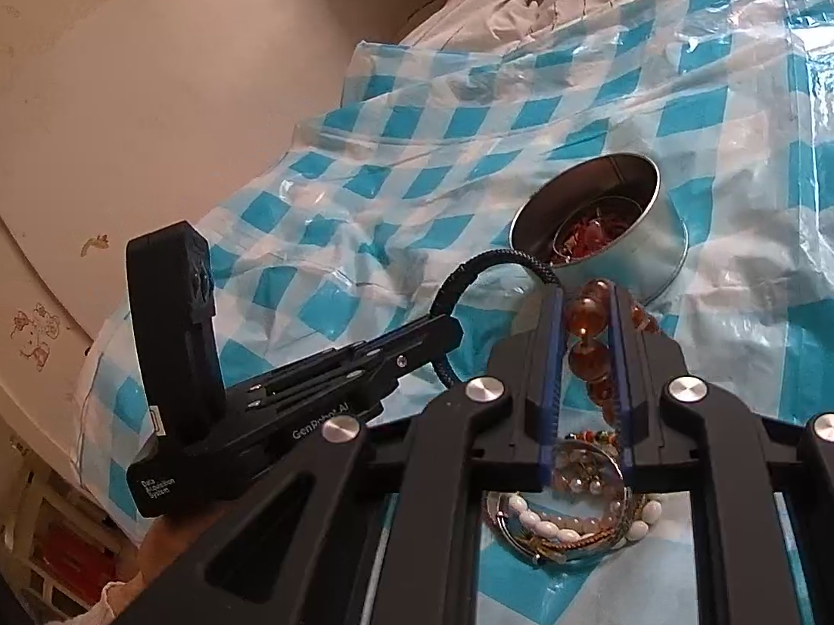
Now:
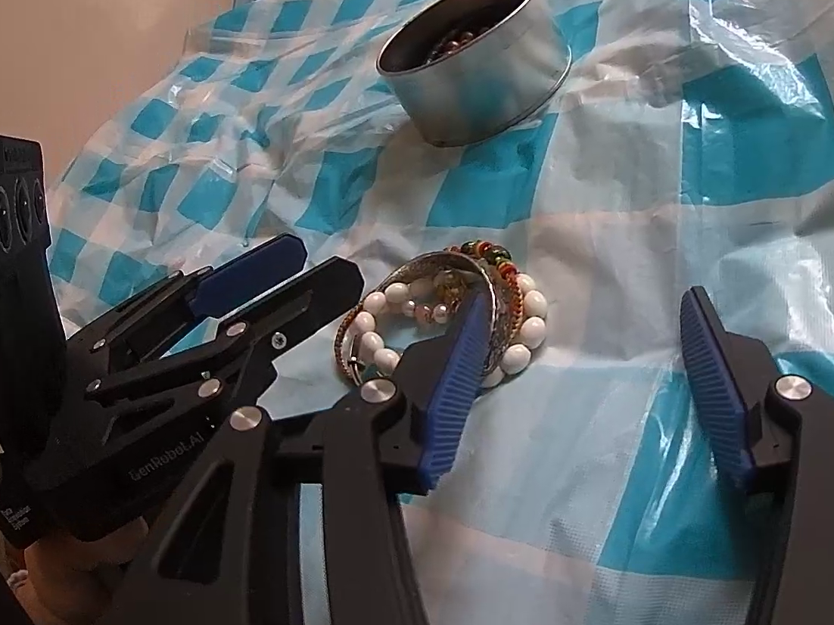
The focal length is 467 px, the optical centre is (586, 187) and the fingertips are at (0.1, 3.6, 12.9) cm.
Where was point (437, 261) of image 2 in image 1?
[574, 445]
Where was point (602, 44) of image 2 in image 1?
[716, 235]
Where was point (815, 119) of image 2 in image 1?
out of view
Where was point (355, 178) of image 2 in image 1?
[488, 338]
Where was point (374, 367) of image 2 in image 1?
[518, 521]
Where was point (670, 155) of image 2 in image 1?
[773, 378]
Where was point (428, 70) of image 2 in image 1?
[565, 269]
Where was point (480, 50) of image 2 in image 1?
[611, 255]
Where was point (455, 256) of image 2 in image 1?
[591, 445]
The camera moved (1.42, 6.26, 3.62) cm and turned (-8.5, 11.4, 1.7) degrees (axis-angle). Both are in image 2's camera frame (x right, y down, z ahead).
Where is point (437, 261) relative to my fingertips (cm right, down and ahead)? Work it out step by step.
Match in image 1: (574, 445)
Lens distortion: too large to triangulate
Depth by eye ≈ 16.5 cm
Right of the camera ≈ -5.5 cm
Down from the camera ≈ 2.7 cm
From the fingertips = (right, down, depth) - fingertips = (-5.5, 2.7, 16.5) - (0.1, 3.6, 12.9) = (-5.6, -0.9, 3.6) cm
Would the fingertips close on that exact spot? no
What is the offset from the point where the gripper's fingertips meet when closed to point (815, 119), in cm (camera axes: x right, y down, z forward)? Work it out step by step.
Match in image 1: out of view, so can't triangulate
Depth by eye ≈ 13.9 cm
Right of the camera ≈ 7.5 cm
Down from the camera ≈ -2.2 cm
From the fingertips = (right, down, depth) - fingertips = (7.5, -2.2, 13.9) - (0.1, 3.6, 12.9) = (7.4, -5.8, 1.0) cm
Would the fingertips close on that exact spot? no
